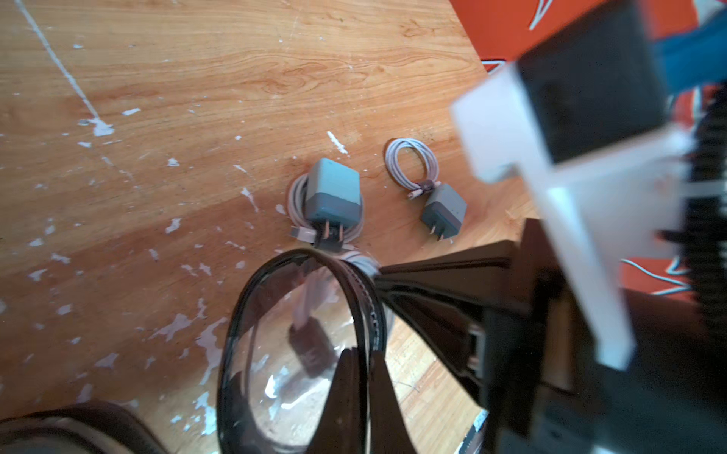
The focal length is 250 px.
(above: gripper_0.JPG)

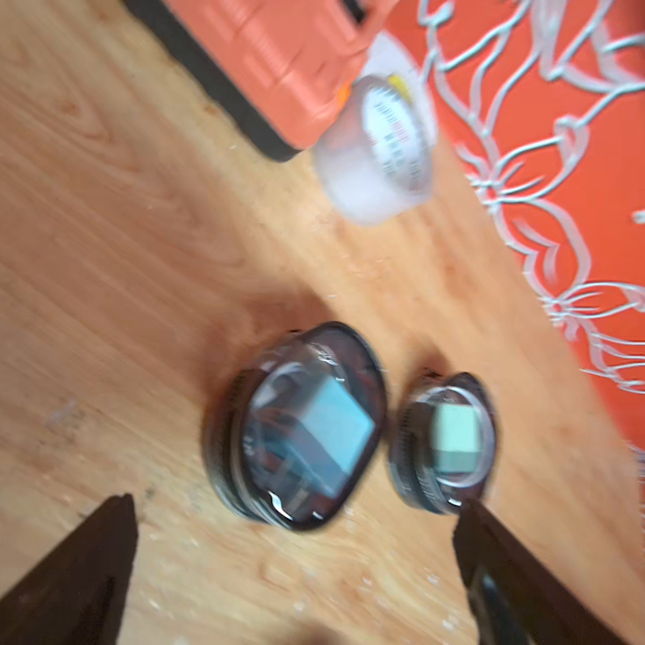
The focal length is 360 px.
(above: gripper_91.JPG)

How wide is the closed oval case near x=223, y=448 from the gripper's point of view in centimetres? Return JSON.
{"estimate_cm": 8.3}
